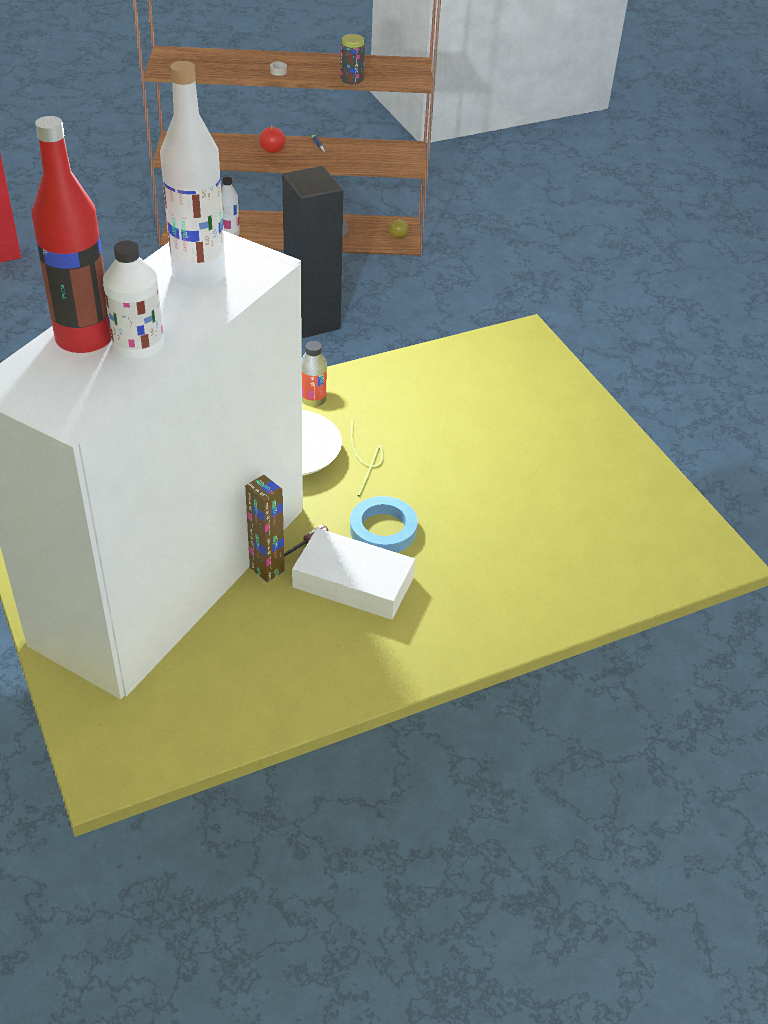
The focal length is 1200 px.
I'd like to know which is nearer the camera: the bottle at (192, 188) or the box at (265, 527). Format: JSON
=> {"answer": "bottle"}
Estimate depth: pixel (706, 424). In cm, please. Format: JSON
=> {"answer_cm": 329}
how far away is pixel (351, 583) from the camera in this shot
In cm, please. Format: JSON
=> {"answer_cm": 190}
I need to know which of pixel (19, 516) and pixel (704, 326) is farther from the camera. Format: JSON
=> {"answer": "pixel (704, 326)"}
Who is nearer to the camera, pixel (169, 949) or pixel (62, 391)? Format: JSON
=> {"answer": "pixel (62, 391)"}
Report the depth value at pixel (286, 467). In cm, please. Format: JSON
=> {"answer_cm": 195}
